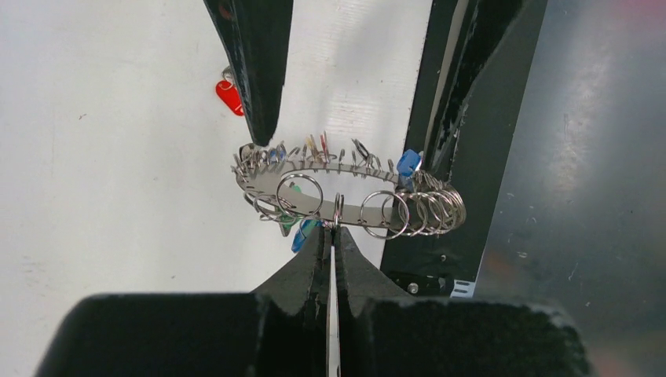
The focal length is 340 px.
Pixel 85,181 is at a depth of forty-four centimetres.
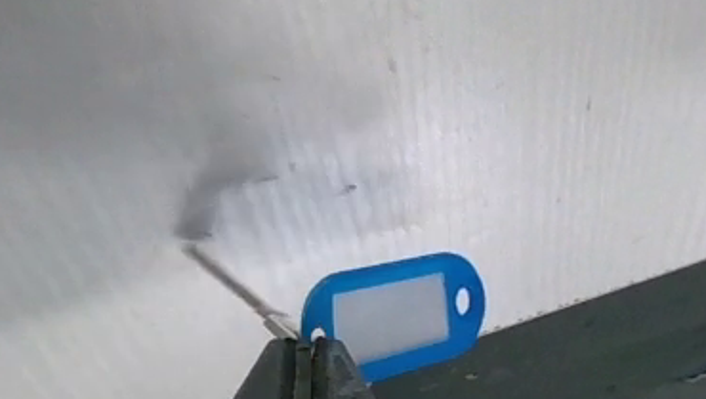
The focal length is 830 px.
Pixel 401,392 is at a depth of twenty-five centimetres.
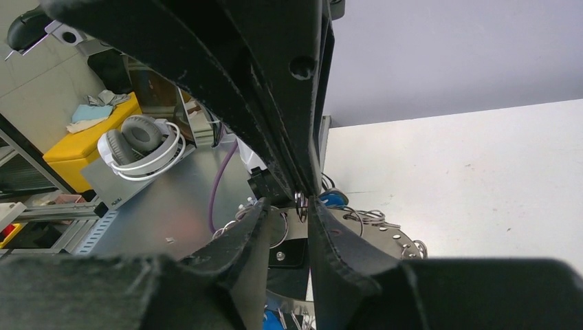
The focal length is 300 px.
Pixel 210,45 is at a depth of eight centimetres.
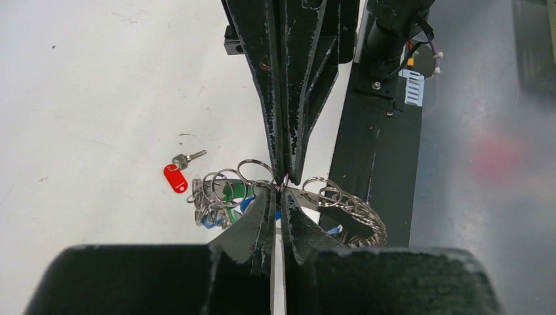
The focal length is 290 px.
Pixel 69,112 is at a depth of forty-five centimetres.
